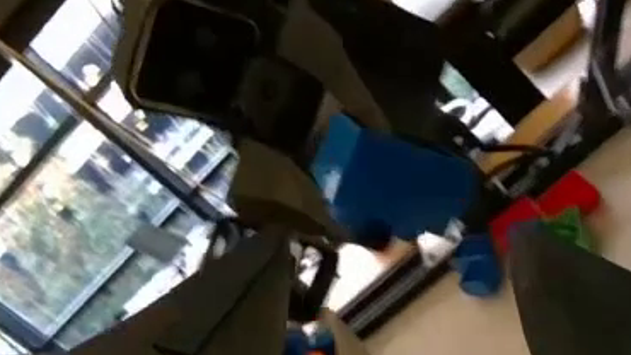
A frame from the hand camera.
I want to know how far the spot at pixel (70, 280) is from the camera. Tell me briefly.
The spot at pixel (70, 280) sits 3466 mm from the camera.
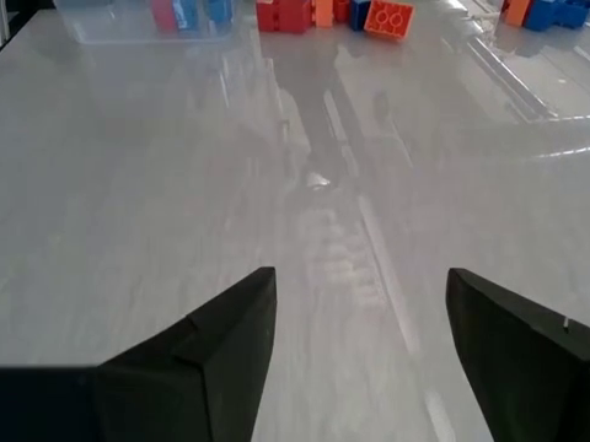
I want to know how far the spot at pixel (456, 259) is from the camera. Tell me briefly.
The spot at pixel (456, 259) sits 236 mm from the camera.
